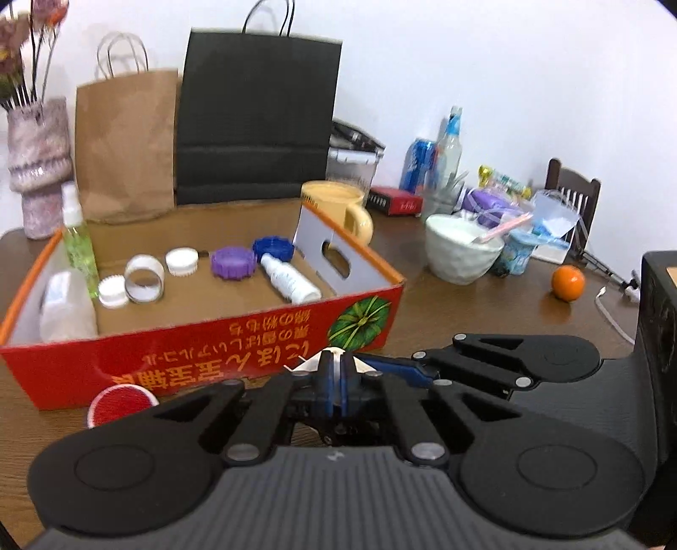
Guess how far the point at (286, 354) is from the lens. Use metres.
0.238 m

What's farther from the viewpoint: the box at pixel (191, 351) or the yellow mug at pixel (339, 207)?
The yellow mug

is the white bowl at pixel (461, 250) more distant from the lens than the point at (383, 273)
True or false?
True

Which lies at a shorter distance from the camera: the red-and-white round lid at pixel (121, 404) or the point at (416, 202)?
The red-and-white round lid at pixel (121, 404)

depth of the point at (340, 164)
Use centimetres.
54.6 cm

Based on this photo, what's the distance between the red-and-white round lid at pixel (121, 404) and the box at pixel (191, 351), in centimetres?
6.5 cm

